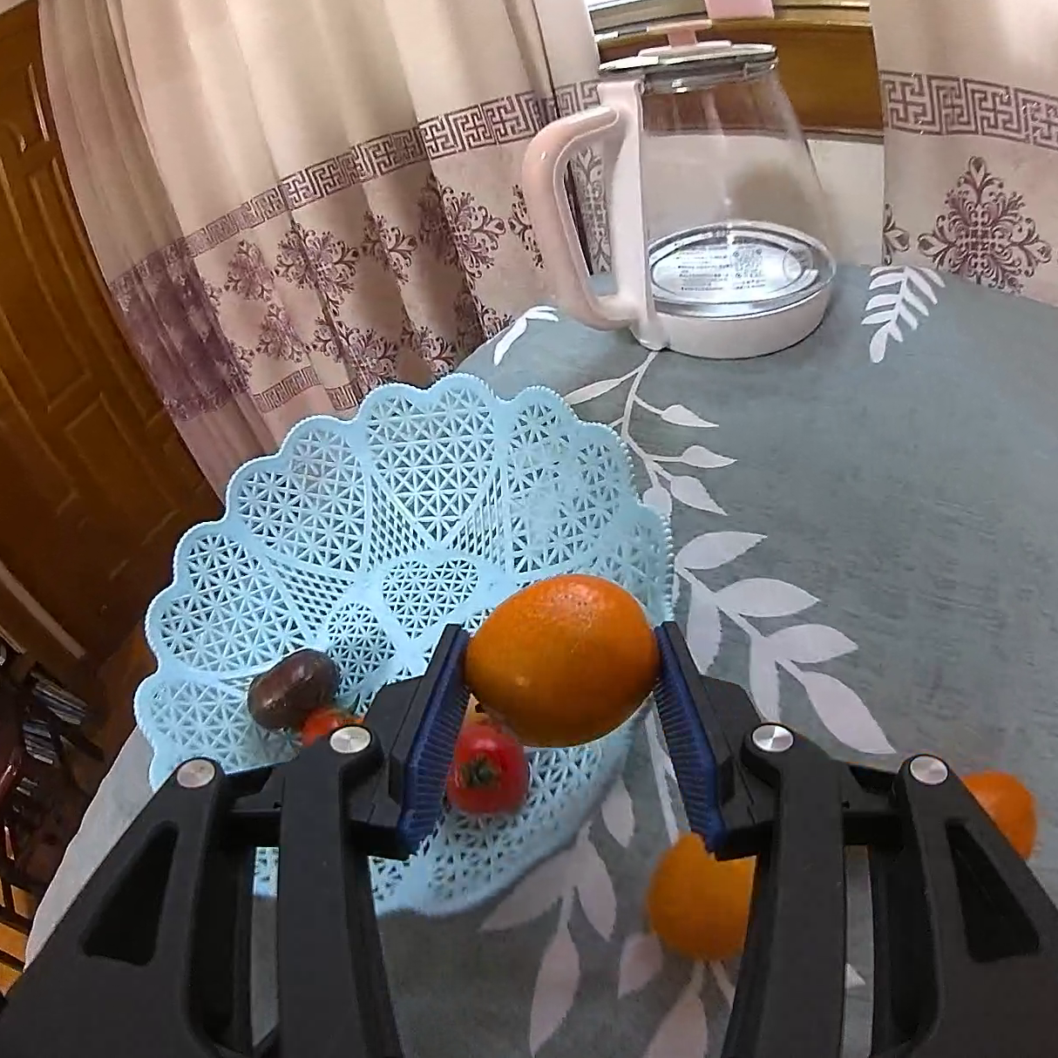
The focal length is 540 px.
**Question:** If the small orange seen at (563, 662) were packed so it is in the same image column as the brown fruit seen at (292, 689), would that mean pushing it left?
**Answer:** yes

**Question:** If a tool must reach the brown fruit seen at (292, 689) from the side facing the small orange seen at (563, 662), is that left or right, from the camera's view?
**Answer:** right

